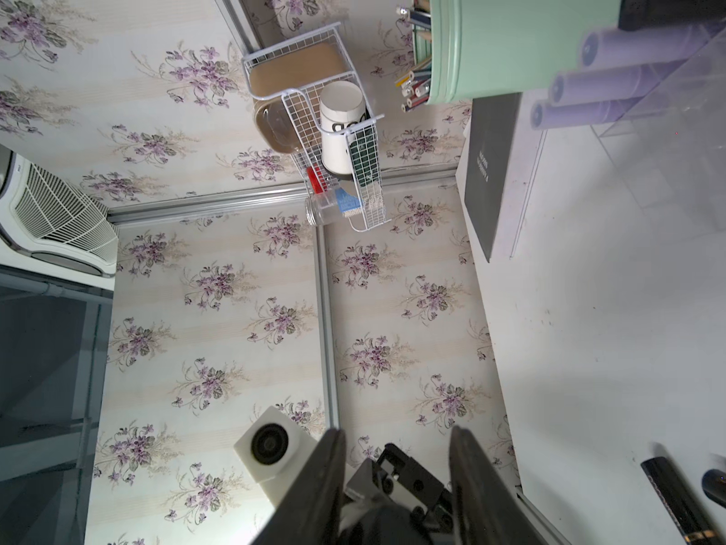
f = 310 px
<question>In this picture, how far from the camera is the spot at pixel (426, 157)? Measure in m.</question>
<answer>0.807 m</answer>
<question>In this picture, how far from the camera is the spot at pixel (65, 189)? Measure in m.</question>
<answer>0.813 m</answer>
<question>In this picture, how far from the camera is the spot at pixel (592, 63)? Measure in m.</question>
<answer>0.129 m</answer>
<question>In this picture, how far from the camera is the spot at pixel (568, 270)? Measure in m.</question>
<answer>0.344 m</answer>
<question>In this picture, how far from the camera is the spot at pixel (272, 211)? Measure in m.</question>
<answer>0.892 m</answer>
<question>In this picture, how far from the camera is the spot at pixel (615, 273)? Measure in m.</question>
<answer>0.267 m</answer>
